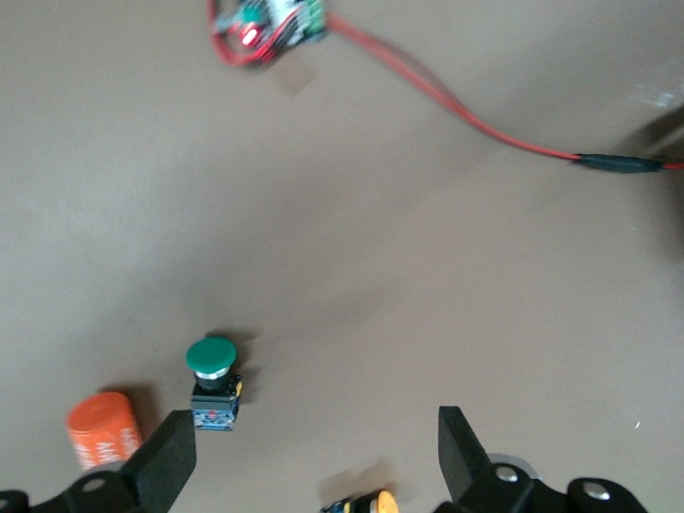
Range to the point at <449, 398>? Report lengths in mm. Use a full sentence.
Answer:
The point at <449, 398> lies at roughly 375 mm from the camera.
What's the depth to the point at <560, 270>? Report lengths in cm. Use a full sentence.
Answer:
The z-distance from the camera to the point at <560, 270> is 32.2 cm.
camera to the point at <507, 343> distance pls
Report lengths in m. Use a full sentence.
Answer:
The camera is separated from the point at <507, 343> by 0.350 m.
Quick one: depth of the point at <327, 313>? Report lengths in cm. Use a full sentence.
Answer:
The z-distance from the camera to the point at <327, 313> is 33.8 cm.
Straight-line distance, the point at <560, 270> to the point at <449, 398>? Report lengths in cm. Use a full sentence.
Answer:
From the point at <560, 270> to the point at <449, 398> it is 14.8 cm.
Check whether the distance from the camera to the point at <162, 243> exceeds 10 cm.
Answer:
Yes
